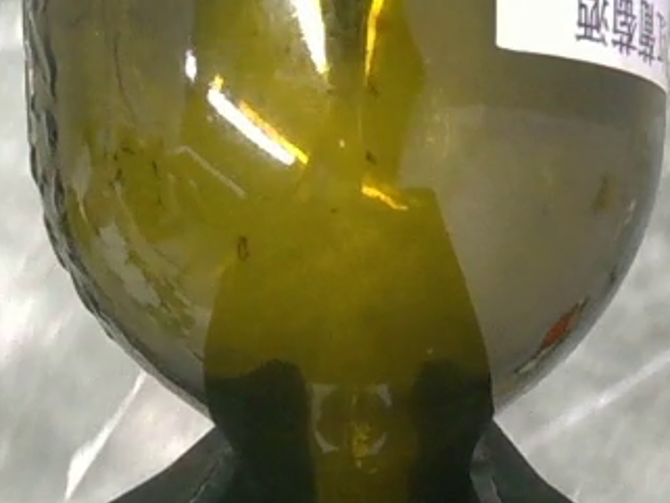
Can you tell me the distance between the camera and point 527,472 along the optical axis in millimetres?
107

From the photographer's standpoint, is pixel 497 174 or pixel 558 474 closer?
pixel 497 174

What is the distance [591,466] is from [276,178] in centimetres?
30.8

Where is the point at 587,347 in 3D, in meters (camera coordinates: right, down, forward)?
(0.102, 0.039, 0.356)

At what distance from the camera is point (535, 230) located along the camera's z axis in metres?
0.084

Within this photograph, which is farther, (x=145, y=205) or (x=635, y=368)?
(x=635, y=368)

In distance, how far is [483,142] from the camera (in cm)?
8.1

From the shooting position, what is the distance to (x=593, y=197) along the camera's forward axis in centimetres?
8.7

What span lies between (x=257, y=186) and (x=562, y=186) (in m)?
0.028

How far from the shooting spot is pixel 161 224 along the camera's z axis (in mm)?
87

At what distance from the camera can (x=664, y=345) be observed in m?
0.353

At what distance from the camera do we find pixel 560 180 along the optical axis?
0.275 feet

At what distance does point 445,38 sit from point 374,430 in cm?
3.8

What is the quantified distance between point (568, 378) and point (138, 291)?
292 millimetres

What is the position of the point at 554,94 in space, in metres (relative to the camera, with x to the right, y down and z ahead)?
(0.020, -0.014, 0.082)

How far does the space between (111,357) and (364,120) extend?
0.315 metres

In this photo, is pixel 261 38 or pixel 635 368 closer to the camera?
pixel 261 38

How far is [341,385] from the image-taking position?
0.087 meters

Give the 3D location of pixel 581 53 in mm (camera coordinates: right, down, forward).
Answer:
(23, -18, 83)

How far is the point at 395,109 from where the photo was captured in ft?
0.264
